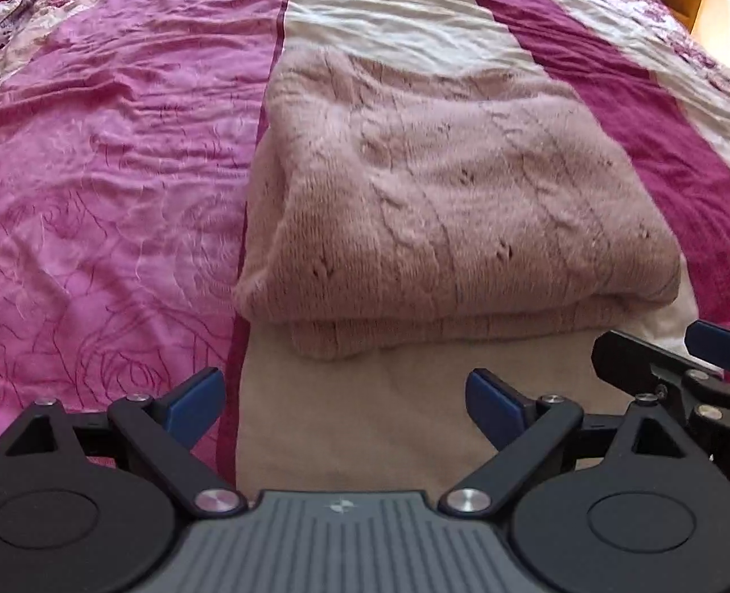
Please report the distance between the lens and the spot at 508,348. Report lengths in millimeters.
Maybe 200 millimeters.
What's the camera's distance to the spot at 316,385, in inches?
The spot at 316,385 sits about 7.3 inches away.
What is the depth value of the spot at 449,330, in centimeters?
Around 19.0 centimeters.
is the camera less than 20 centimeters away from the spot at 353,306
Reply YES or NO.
YES
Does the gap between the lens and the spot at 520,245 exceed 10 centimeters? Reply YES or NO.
YES
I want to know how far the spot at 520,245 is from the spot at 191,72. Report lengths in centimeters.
Somewhere around 37.2 centimeters.
